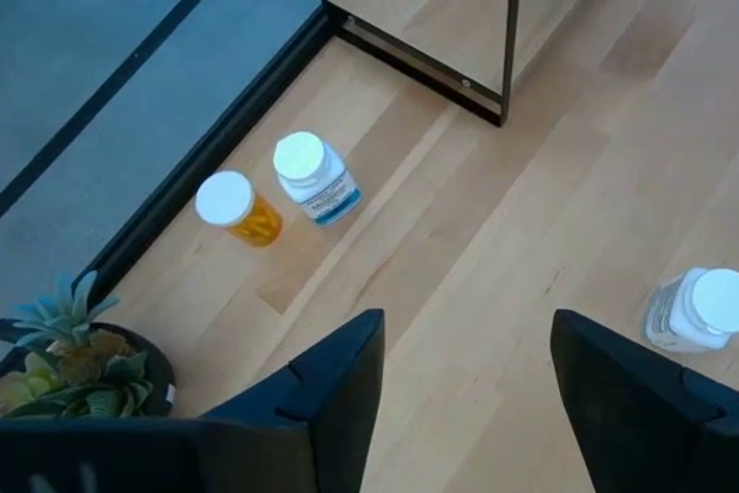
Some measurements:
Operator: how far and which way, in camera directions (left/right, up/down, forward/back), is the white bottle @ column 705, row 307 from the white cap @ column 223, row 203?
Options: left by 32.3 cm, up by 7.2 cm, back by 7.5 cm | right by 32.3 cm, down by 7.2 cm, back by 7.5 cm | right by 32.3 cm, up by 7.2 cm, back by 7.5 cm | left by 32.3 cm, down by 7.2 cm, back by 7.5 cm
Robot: right by 32.3 cm, down by 7.2 cm, back by 7.5 cm
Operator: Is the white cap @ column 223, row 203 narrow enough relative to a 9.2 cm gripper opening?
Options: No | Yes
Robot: Yes
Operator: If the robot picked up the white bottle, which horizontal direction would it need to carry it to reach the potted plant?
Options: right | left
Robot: left
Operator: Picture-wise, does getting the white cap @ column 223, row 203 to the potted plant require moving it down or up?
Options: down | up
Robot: down
